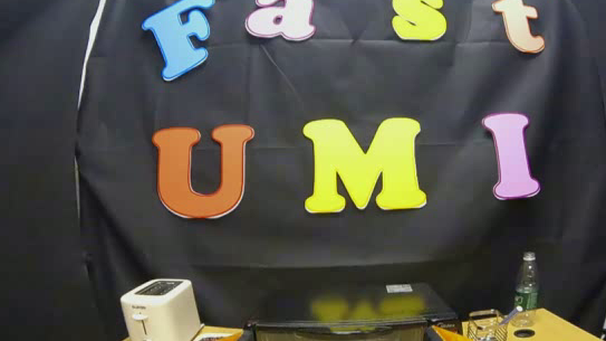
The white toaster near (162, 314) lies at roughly 61.2 cm from the camera.
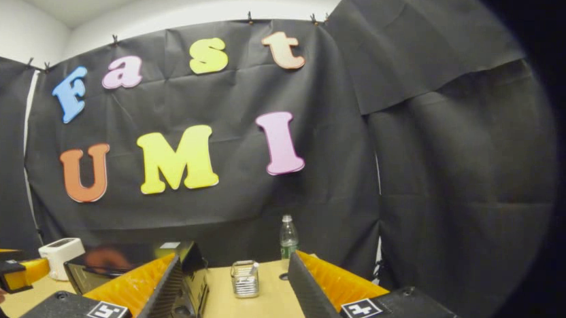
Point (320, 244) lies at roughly 93.5 cm from the camera.
